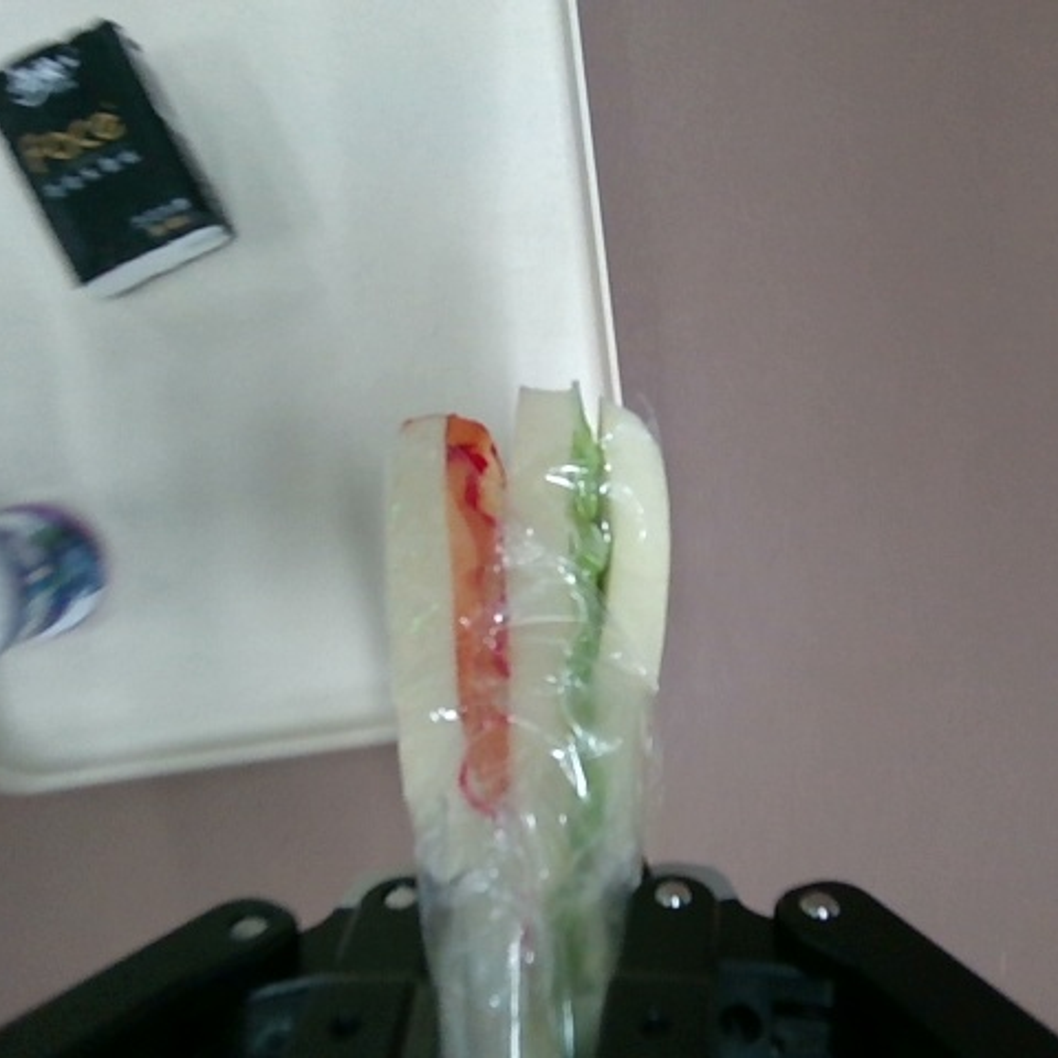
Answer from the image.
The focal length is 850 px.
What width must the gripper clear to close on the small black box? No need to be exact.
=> 5 centimetres.
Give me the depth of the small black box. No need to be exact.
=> 28 centimetres.
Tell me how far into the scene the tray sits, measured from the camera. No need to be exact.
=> 32 centimetres.
